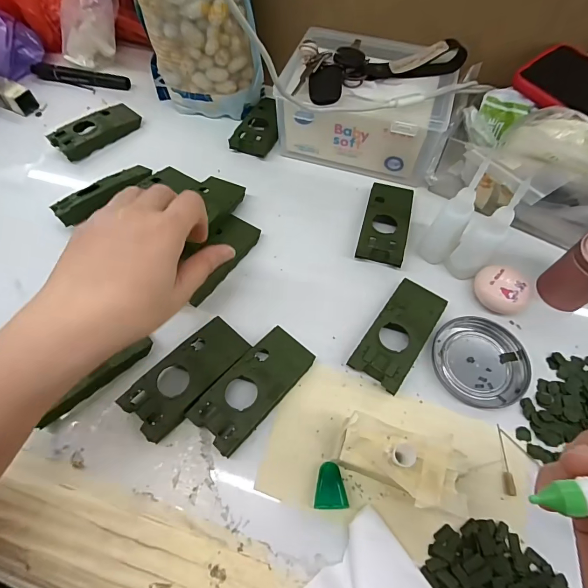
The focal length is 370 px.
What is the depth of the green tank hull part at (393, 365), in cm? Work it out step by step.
Edge pixels: (427, 289), (370, 376)
True size: about 9.2 cm
Size in pixels = sqrt((427 - 370)^2 + (376 - 289)^2) = 104 px
Depth = focal length * true size / size in pixels = 370 * 9.2 / 104 = 32.7 cm
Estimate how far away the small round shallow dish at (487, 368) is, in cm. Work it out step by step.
Edge pixels: (432, 362), (530, 362)
True size: about 8.5 cm
Size in pixels = 530 - 432 = 98 px
Depth = focal length * true size / size in pixels = 370 * 8.5 / 98 = 32.1 cm
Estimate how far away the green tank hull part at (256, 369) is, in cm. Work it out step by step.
Edge pixels: (304, 346), (214, 445)
True size: about 11.0 cm
Size in pixels = sqrt((304 - 214)^2 + (445 - 346)^2) = 134 px
Depth = focal length * true size / size in pixels = 370 * 11.0 / 134 = 30.4 cm
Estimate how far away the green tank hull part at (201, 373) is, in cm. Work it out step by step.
Edge pixels: (141, 430), (240, 335)
True size: about 11.4 cm
Size in pixels = sqrt((240 - 141)^2 + (430 - 335)^2) = 137 px
Depth = focal length * true size / size in pixels = 370 * 11.4 / 137 = 30.8 cm
